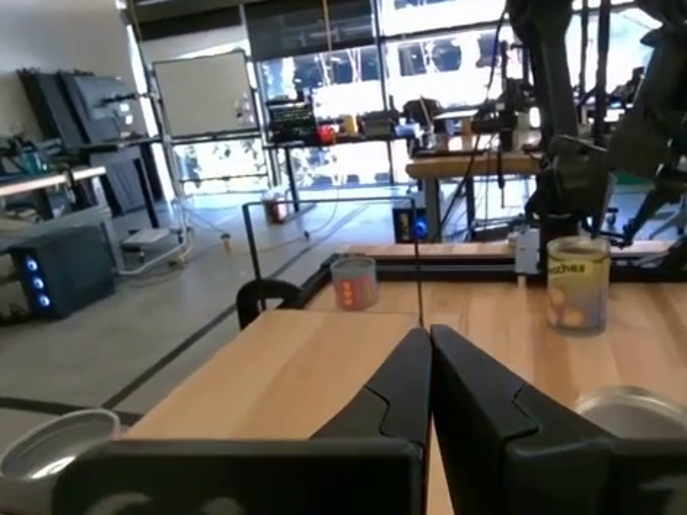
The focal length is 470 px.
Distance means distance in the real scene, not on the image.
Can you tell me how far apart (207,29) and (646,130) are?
463.5cm

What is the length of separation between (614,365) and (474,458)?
1.512ft

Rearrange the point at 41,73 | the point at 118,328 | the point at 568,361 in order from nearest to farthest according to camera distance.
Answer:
the point at 568,361 → the point at 118,328 → the point at 41,73

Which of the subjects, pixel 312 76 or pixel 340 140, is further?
pixel 312 76

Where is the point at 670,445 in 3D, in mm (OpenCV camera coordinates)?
(25, 14, 33)

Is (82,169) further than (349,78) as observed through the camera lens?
No

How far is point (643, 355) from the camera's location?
455 mm

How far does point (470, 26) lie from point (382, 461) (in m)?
4.105

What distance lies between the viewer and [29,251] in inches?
110.78

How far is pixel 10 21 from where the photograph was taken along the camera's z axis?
153.59 inches

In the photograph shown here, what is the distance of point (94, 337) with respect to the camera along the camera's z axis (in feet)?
8.654

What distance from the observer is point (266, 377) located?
0.437 m

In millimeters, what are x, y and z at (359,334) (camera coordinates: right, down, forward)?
(18, 80, 489)

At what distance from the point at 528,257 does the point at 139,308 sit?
2744mm

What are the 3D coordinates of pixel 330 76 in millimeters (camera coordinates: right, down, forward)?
(-100, -1532, 4042)

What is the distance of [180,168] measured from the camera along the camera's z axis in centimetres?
454.8

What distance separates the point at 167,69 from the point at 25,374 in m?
2.740

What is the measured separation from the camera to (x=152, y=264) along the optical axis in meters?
3.604

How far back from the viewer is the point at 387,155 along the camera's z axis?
3882 millimetres

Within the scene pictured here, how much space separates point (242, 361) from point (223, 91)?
3918 mm

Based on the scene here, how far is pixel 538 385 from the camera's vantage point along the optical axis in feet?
1.427

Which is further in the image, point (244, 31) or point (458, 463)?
point (244, 31)

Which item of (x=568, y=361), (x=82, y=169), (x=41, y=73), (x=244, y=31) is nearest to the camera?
(x=568, y=361)
